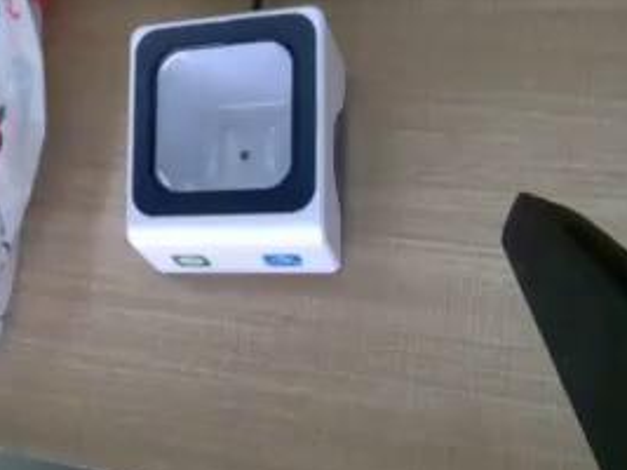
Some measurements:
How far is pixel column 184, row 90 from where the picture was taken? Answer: 354 mm
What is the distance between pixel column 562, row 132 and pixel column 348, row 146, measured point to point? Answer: 96 mm
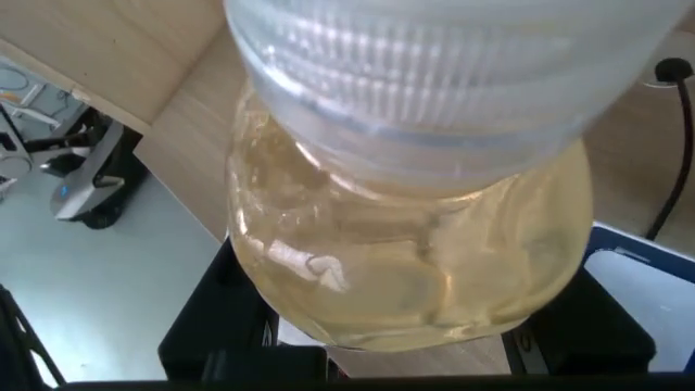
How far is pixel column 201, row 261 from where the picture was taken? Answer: 1386 mm
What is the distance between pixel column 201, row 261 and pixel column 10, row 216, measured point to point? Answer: 1554 mm
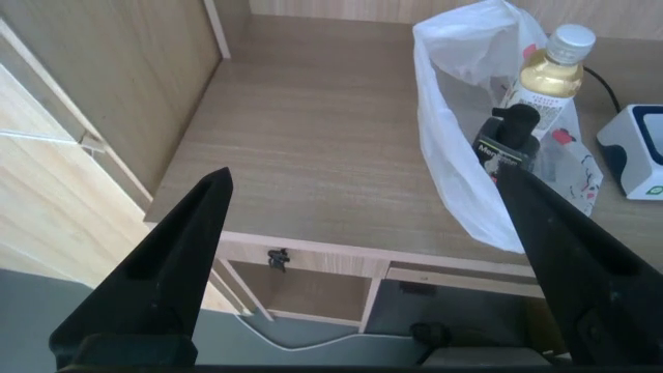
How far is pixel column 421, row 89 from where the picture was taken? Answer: 431 mm
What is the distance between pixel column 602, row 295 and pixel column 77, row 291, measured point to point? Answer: 1472 mm
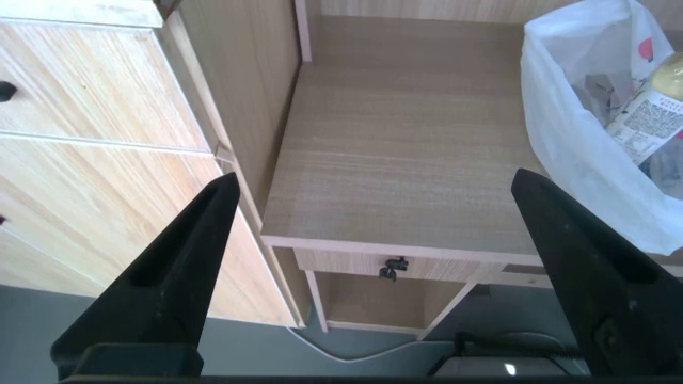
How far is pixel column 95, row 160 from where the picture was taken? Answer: 373 mm
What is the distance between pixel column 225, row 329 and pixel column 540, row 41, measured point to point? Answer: 1038 mm
